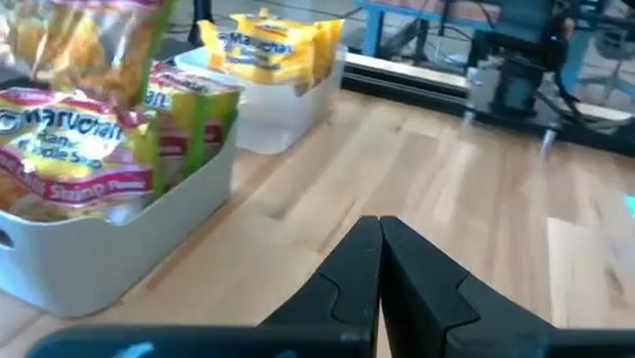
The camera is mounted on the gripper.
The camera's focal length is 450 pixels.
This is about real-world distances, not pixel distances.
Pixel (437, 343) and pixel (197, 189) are 0.311 meters apart.
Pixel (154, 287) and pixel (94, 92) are 0.137 meters apart.
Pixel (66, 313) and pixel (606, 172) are 0.559 meters apart.
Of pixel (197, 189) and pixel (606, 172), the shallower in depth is pixel (197, 189).
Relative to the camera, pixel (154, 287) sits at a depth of 0.317 meters.
